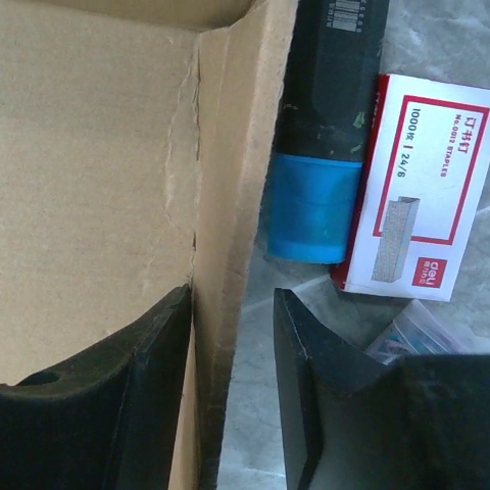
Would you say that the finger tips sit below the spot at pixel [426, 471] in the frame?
No.
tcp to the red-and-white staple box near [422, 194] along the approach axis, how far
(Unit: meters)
0.018 m along the approach axis.
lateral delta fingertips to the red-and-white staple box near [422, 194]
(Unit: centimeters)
It's 5.9 cm to the right.
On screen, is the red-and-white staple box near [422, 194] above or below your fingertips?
The red-and-white staple box near [422, 194] appears above the fingertips in the photo.
